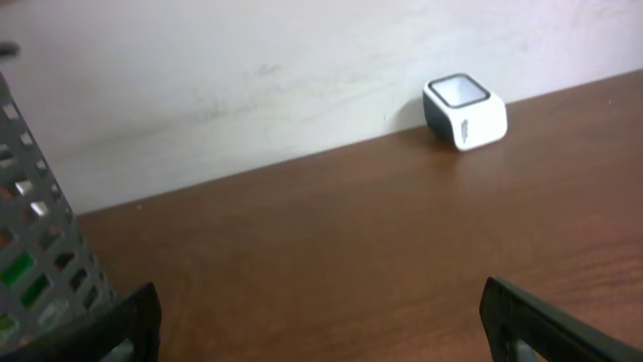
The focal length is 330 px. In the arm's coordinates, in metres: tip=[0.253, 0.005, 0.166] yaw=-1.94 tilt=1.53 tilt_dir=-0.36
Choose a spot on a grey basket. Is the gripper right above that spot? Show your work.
Grey basket: pixel (54, 286)
Spot straight below the gripper: below the image
Gap right in the image ≈ -0.222 m
Gap up in the image ≈ 0.110 m
Image right, in the arm's axes = (cos(yaw), sin(yaw)) = (cos(-1.94), sin(-1.94)) = (-0.361, -0.933)
Image up, in the arm's axes = (-sin(yaw), cos(yaw)) = (0.933, -0.361)
Move = gap right × image right + gap up × image up = -0.222 × (-0.361, -0.933) + 0.110 × (0.933, -0.361) = (0.183, 0.167) m
Target = tip + move = (0.253, 0.005) + (0.183, 0.167) = (0.436, 0.172) m
Distance to move = √(0.183² + 0.167²) = 0.248 m
Lined up (within 0.02 m)? 0.248 ≥ 0.02, so no
